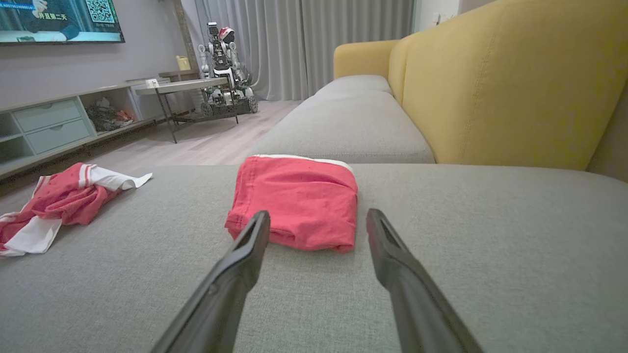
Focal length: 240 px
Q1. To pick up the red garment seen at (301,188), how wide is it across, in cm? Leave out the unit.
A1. 15.3

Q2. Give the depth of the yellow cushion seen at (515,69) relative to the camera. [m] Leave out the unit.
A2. 0.462

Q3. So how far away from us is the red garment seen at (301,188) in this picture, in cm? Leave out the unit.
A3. 29.8

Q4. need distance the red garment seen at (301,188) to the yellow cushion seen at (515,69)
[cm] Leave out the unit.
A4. 50.6

